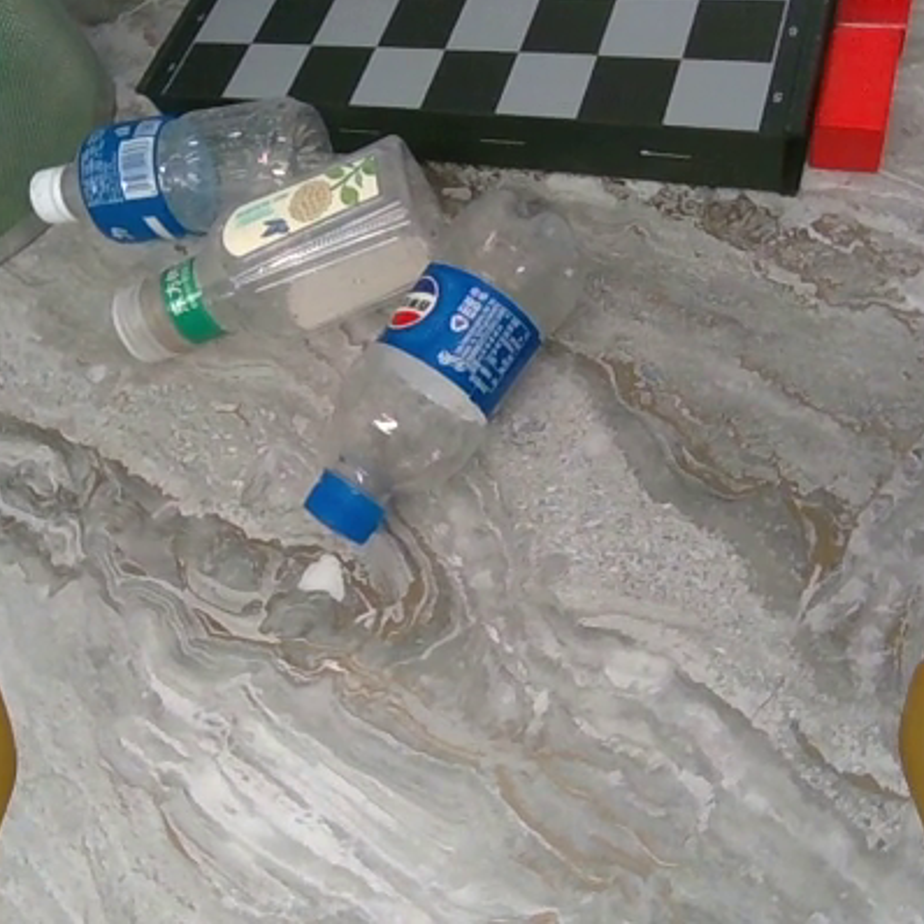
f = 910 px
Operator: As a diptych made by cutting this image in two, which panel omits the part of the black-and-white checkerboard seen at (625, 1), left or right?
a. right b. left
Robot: b
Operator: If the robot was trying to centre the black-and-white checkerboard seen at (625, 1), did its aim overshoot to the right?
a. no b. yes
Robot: a
